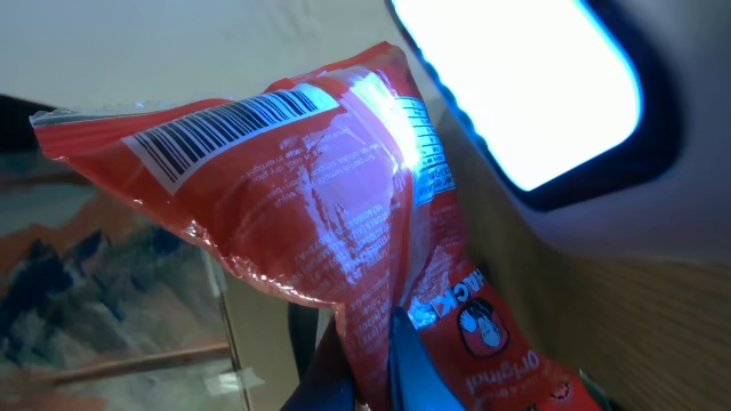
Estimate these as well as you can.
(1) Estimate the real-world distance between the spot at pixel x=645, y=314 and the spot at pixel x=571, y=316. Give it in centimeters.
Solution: It comes to 9.2 cm.
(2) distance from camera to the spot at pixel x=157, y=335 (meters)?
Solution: Roughly 1.004 m.
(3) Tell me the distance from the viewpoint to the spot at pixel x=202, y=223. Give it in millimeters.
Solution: Depth: 77 mm.
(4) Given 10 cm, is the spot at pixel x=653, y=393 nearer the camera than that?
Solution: No.
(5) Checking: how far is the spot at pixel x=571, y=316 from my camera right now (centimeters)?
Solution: Around 25.1 cm.
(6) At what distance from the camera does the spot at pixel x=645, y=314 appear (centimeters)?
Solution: Its depth is about 16.5 cm.
